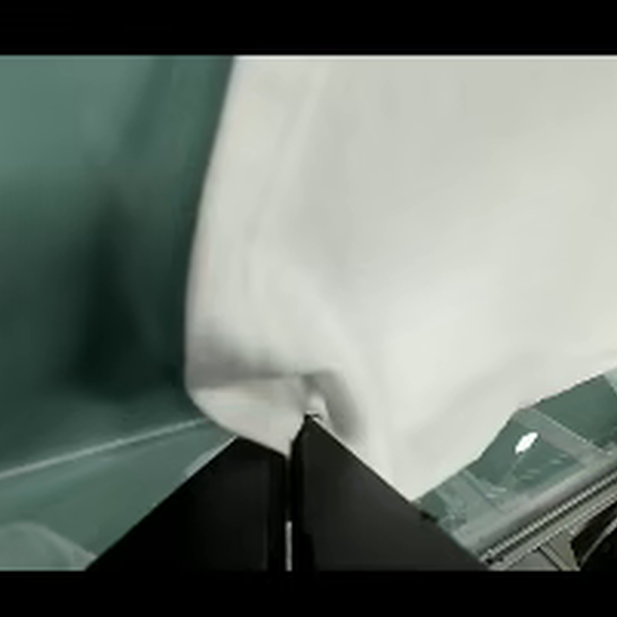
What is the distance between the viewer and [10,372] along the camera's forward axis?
11.6 centimetres

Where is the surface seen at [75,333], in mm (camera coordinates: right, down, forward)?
(-38, 4, 120)

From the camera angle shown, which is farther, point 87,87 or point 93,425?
point 93,425

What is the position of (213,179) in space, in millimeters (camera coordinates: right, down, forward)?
(-15, -21, 118)

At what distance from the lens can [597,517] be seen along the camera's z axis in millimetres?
582

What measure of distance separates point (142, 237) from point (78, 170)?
17mm

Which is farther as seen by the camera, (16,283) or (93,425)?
(93,425)

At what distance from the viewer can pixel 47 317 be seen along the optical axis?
0.374 ft

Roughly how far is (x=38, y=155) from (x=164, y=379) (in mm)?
57

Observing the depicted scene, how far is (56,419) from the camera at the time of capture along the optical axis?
12.9 cm

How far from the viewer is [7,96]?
3.54 inches

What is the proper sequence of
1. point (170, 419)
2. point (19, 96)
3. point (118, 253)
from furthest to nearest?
point (170, 419), point (118, 253), point (19, 96)

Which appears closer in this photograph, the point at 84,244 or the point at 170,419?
the point at 84,244

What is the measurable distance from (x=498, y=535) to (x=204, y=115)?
36.7cm

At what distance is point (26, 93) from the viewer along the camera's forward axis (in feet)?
0.298

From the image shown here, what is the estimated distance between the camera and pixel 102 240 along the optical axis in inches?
4.40

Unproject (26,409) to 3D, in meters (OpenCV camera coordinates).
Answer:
(-0.048, 0.017, 0.123)

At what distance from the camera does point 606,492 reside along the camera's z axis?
499 mm

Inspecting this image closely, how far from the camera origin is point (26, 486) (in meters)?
0.135

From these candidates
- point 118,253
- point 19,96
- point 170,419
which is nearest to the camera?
point 19,96

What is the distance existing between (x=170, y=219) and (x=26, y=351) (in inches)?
1.22
